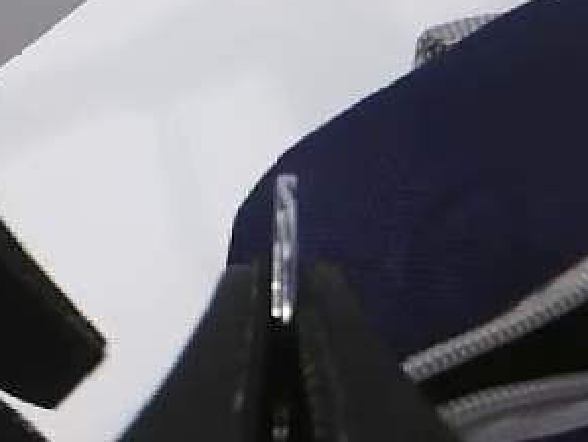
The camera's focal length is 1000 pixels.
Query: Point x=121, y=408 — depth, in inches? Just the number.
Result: 18.6
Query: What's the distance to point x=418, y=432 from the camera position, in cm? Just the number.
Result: 8.3
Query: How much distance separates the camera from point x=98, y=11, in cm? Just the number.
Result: 73.7
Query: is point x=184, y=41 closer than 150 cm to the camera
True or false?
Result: true
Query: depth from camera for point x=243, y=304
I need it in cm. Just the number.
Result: 10.5
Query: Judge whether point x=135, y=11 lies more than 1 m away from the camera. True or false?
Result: false
